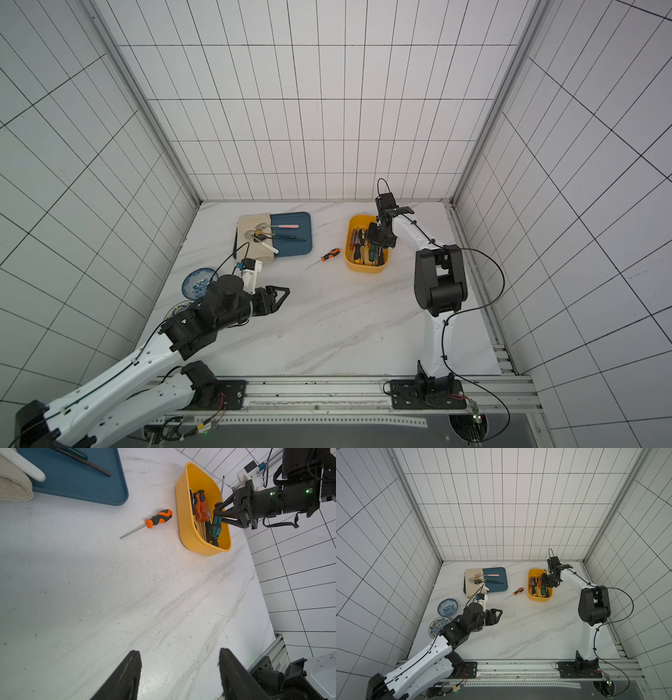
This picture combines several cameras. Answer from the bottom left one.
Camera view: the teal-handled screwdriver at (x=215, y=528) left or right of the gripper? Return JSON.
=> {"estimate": "right"}
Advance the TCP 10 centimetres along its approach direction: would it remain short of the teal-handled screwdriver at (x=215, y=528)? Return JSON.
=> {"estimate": true}
